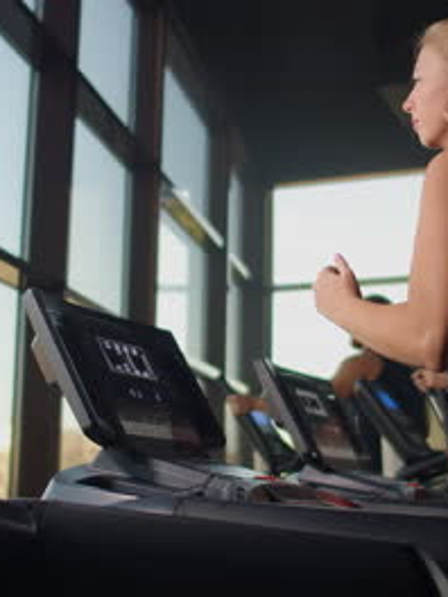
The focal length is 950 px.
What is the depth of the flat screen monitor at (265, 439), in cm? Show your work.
Opposite edges: (250, 411), (290, 473)
True span ≈ 23.7 cm
Span in pixels = √((290 - 250)² + (473 - 411)²) = 74 px
Distance from the camera = focal length · true span / span in pixels = 950 · 23.7 / 74 = 304.3 cm
